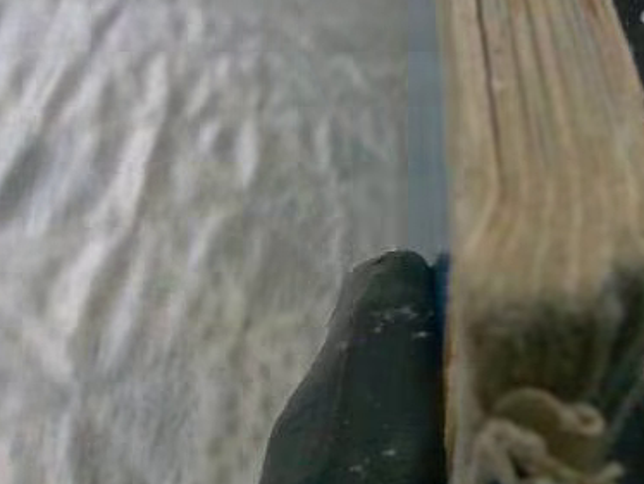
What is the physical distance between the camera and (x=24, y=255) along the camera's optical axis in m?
0.399

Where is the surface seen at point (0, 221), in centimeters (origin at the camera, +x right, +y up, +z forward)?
(-17.6, 1.1, 41.1)

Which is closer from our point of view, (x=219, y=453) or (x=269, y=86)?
(x=219, y=453)

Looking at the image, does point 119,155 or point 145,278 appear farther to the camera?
point 119,155

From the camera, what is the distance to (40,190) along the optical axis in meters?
0.443

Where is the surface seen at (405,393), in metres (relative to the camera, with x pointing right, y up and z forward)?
(0.008, -0.014, 0.065)

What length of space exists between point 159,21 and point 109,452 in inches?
18.39

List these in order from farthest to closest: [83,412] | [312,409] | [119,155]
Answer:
[119,155] > [83,412] > [312,409]

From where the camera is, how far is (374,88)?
0.770 m

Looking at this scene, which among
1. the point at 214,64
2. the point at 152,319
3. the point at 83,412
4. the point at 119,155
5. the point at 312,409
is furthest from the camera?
the point at 214,64

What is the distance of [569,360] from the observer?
0.058 metres

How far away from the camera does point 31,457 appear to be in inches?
12.35

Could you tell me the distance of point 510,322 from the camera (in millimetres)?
57

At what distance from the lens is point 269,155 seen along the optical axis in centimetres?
57.8

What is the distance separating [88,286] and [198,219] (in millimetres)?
101

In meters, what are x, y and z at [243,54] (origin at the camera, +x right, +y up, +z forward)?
(-0.075, 0.183, 0.698)

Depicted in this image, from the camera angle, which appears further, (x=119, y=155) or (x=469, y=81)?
(x=119, y=155)

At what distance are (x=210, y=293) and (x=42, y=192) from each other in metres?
0.118

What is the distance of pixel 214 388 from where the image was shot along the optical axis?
1.236 ft

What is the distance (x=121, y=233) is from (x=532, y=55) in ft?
1.298

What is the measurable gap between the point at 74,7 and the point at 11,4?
0.176 feet

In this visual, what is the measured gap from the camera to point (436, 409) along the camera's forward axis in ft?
0.211

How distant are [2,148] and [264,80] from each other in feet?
0.908
